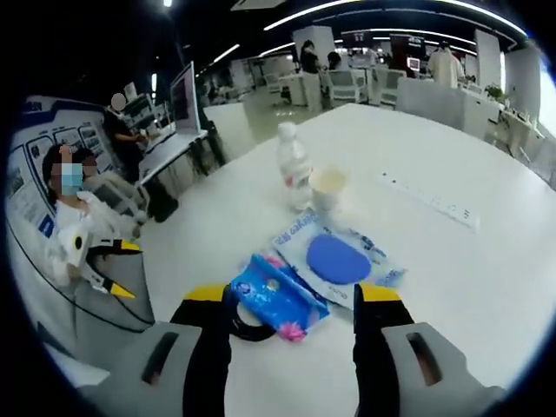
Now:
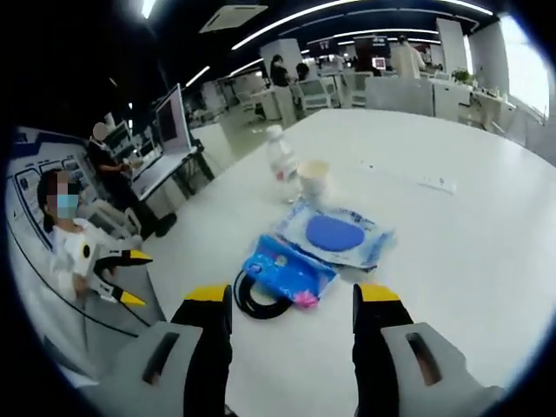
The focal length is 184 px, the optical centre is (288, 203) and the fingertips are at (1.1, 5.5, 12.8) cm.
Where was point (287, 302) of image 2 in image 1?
[272, 330]
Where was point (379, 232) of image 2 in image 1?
[388, 267]
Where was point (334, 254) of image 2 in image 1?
[333, 287]
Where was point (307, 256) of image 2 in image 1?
[301, 286]
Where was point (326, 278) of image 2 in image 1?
[317, 314]
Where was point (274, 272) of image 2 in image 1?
[264, 296]
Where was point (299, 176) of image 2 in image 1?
[310, 186]
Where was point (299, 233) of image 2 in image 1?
[299, 253]
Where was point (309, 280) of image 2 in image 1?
[300, 311]
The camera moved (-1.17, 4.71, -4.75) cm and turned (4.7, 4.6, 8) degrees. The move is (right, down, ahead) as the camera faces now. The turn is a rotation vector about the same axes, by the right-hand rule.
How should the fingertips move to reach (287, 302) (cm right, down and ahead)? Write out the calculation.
In image 1: (272, 330)
Lens distortion: too large to triangulate
Depth by eye ≈ 23.8 cm
Right of the camera ≈ -0.1 cm
Down from the camera ≈ 14.5 cm
Offset = (right, down, depth) - fingertips = (-0.1, 14.5, 23.8) - (1.1, 5.5, 12.8) = (-1.2, 9.0, 11.0) cm
Would closing now pinch that exact spot? no
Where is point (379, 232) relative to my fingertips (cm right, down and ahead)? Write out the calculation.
In image 1: (388, 267)
Lens distortion: too large to triangulate
Depth by eye ≈ 28.6 cm
Right of the camera ≈ 15.6 cm
Down from the camera ≈ 5.1 cm
Offset = (right, down, depth) - fingertips = (15.6, 5.1, 28.6) - (1.1, 5.5, 12.8) = (14.5, -0.4, 15.8) cm
Would closing now pinch that exact spot? no
